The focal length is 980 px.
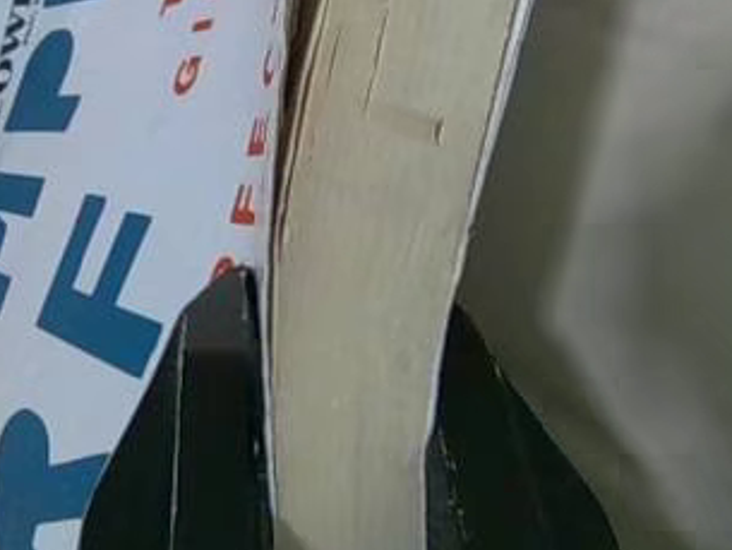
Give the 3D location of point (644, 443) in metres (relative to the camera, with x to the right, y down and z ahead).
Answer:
(0.027, 0.016, 0.102)

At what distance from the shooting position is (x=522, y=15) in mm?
83

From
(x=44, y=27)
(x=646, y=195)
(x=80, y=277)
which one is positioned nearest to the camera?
(x=646, y=195)

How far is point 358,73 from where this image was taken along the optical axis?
0.081m

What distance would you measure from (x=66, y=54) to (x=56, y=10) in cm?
1.9

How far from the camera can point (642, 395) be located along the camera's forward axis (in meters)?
0.103

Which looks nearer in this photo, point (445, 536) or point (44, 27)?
point (445, 536)

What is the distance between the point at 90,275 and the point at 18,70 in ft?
0.264

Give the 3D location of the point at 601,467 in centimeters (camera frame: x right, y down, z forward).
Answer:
(2.3, 1.9, 10.4)

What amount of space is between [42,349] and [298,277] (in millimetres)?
90

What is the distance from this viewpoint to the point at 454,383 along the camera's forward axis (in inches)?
3.27

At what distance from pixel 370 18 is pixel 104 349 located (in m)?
0.075

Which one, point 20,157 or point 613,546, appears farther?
point 20,157

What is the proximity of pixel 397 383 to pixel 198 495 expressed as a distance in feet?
0.056

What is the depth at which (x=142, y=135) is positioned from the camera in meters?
0.146

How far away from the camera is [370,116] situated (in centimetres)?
8.0

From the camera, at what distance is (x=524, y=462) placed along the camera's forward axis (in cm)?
7.6

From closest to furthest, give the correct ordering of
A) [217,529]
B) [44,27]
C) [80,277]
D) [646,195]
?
[217,529] < [646,195] < [80,277] < [44,27]

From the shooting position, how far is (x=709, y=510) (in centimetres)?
9.7

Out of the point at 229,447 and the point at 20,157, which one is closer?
the point at 229,447

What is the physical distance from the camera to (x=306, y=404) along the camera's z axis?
0.076m

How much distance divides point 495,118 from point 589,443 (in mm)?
40

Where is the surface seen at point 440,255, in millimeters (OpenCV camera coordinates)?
(6, -2, 78)
